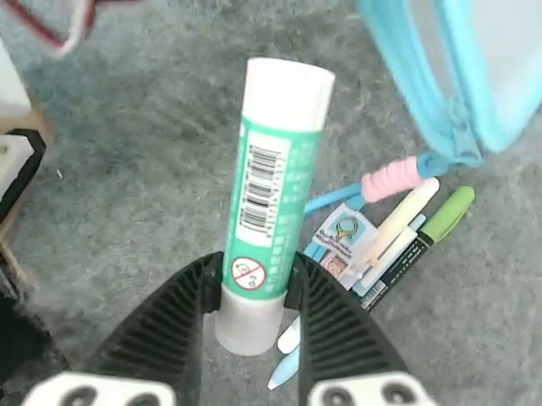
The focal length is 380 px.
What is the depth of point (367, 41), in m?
0.231
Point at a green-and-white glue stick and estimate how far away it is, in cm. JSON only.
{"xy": [273, 186], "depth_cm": 10.1}
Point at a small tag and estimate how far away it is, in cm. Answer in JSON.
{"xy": [339, 233], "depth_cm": 23.1}
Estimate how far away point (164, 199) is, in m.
0.223
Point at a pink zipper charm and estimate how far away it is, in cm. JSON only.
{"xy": [394, 176], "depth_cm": 21.3}
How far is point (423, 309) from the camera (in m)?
0.252
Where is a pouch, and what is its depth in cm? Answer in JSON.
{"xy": [474, 68], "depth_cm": 13.1}
